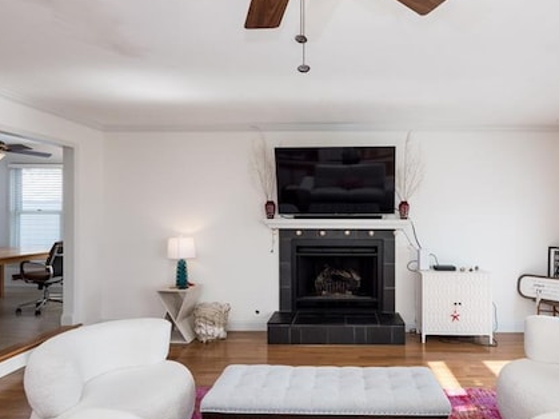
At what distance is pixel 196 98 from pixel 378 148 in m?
1.90

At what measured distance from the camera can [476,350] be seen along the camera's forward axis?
3.46m

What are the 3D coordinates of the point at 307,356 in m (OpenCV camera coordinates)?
(0.28, 1.41, 3.48)

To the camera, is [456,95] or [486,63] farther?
[456,95]

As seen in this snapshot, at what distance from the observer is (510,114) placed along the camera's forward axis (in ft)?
11.6

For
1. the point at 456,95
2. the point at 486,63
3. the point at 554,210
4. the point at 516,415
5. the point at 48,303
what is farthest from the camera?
the point at 48,303

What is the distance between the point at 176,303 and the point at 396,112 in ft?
10.3

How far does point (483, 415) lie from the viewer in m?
2.29

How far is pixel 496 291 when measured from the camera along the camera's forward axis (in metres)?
3.99

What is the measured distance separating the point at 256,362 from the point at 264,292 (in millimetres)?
1054

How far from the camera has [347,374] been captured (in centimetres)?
228

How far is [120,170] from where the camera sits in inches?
186

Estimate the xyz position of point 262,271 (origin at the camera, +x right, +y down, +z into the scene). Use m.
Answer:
(-0.18, 0.74, 4.42)

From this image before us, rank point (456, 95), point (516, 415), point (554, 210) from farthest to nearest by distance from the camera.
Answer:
point (554, 210) > point (456, 95) > point (516, 415)

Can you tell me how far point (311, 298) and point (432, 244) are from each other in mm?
1583

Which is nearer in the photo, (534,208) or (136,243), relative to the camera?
(534,208)

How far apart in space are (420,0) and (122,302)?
4.54 meters

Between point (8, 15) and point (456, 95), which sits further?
point (456, 95)

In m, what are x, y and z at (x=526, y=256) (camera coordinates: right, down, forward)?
(2.91, 0.56, 3.96)

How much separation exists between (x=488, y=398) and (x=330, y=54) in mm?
2703

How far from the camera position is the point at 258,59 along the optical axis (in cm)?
255

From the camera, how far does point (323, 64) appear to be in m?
2.57

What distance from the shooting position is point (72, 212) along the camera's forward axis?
4.38m
